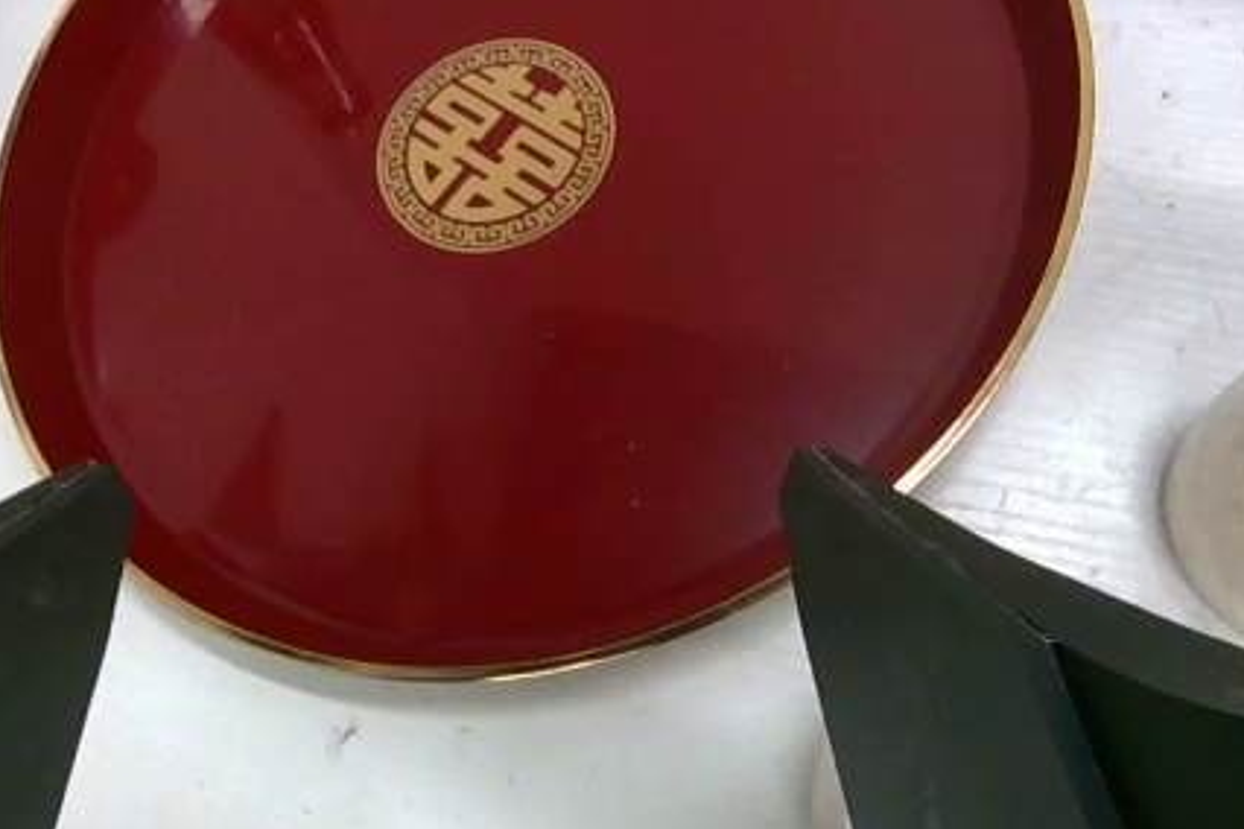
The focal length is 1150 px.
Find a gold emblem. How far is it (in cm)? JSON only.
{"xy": [494, 150], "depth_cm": 32.6}
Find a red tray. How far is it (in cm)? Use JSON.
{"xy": [565, 132], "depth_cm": 32.1}
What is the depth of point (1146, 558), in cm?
24.3
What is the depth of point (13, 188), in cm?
34.5
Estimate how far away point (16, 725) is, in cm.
11.4
